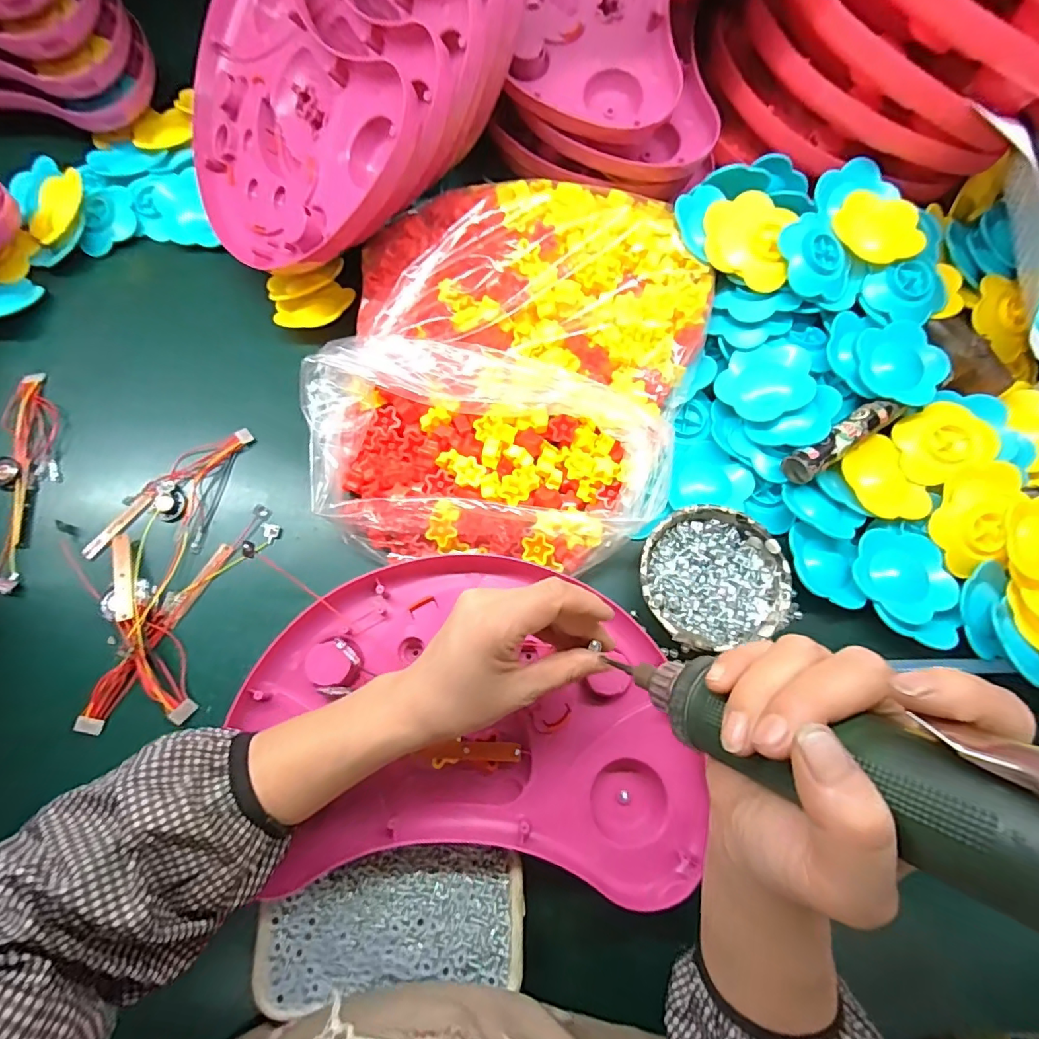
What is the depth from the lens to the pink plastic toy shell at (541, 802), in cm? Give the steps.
Edge pixels: (224, 724), (669, 724)
True size parallel to the image plane ~ 33.3 cm
Apparent size = 669 - 224 = 445 px
Focal length ~ 500 px
Depth = focal length * true size / apparent size = 500 * 33.3 / 445 = 37.4 cm
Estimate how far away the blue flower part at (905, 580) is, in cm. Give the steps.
Edge pixels: (855, 582), (958, 582)
True size parallel to the image plane ~ 8.5 cm
Apparent size = 958 - 855 = 103 px
Depth = focal length * true size / apparent size = 500 * 8.5 / 103 = 41.3 cm
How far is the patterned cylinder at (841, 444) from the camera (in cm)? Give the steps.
Edge pixels: (785, 479), (895, 402)
True size parallel to the image plane ~ 11.7 cm
Apparent size = sqrt((895 - 785)**2 + (479 - 402)**2) = 134 px
Depth = focal length * true size / apparent size = 500 * 11.7 / 134 = 43.7 cm
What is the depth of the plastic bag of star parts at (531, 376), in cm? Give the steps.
Edge pixels: (305, 358), (695, 358)
True size parallel to the image plane ~ 34.7 cm
Apparent size = 695 - 305 = 390 px
Depth = focal length * true size / apparent size = 500 * 34.7 / 390 = 44.5 cm
